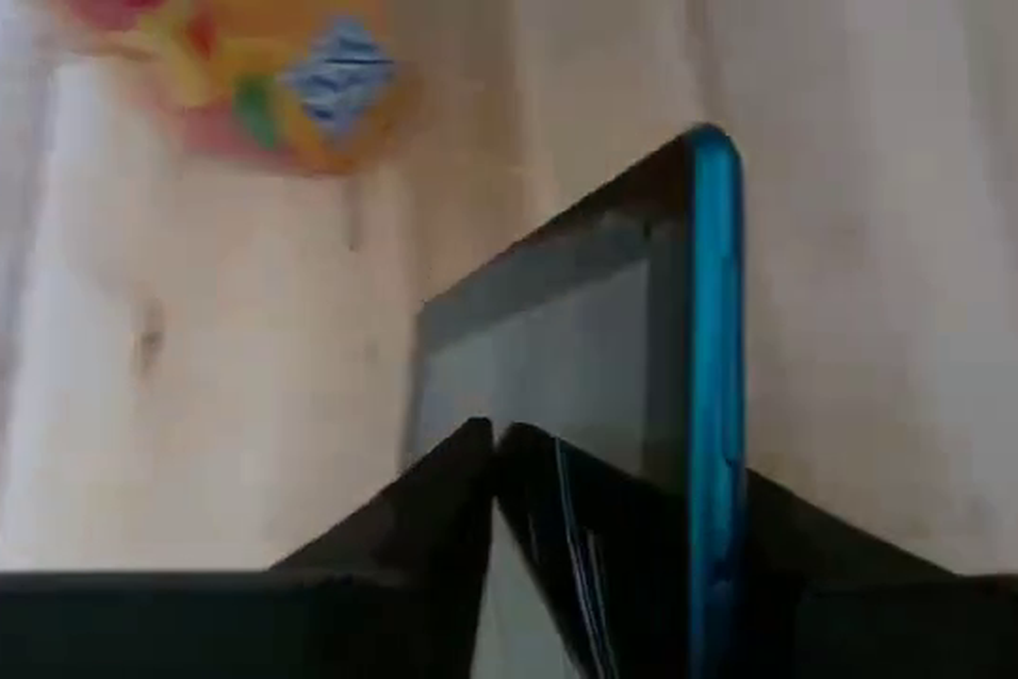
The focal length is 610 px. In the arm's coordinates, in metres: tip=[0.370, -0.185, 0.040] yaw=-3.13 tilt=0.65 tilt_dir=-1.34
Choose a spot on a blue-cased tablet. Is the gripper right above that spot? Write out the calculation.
Blue-cased tablet: pixel (656, 359)
Going straight down, the gripper lands at: (576, 452)
Gap right in the picture ≈ 0.013 m
Gap up in the picture ≈ 0.006 m
Picture right, in the arm's axes = (cos(yaw), sin(yaw)) = (cos(-3.13), sin(-3.13)) = (-1.000, -0.012)
Picture up, in the arm's axes = (-sin(yaw), cos(yaw)) = (0.012, -1.000)
Move = gap right × picture right + gap up × picture up = 0.013 × (-1.000, -0.012) + 0.006 × (0.012, -1.000) = (-0.013, -0.006) m
Target = tip + move = (0.370, -0.185) + (-0.013, -0.006) = (0.357, -0.191) m
Distance to move = √((-0.013)² + (-0.006)²) = 0.014 m
Lined up (within 0.02 m)? 0.014 < 0.02, so yes
